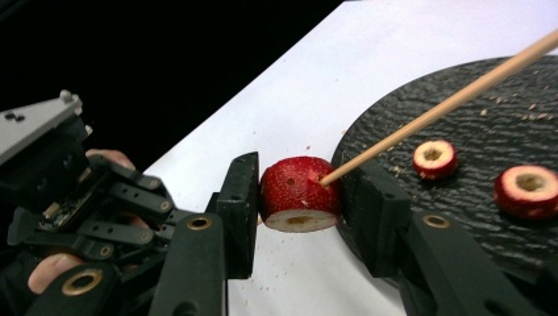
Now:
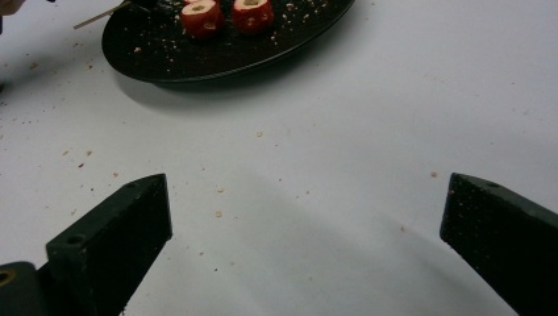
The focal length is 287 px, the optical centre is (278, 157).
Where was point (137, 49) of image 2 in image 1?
hidden
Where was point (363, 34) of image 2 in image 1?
out of view
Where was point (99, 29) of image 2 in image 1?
hidden
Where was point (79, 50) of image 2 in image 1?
hidden
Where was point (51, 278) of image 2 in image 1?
on the gripper
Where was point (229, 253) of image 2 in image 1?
out of view
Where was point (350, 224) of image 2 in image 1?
out of view
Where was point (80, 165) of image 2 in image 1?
out of view
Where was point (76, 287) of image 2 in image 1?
on the gripper
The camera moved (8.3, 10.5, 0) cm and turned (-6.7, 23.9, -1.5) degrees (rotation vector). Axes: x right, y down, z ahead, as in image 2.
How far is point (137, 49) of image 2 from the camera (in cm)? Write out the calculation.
In image 1: hidden, so can't triangulate
Depth ≈ 21.7 cm
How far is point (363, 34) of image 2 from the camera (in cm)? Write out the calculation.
In image 1: out of view, so can't triangulate
Depth ≈ 20.1 cm
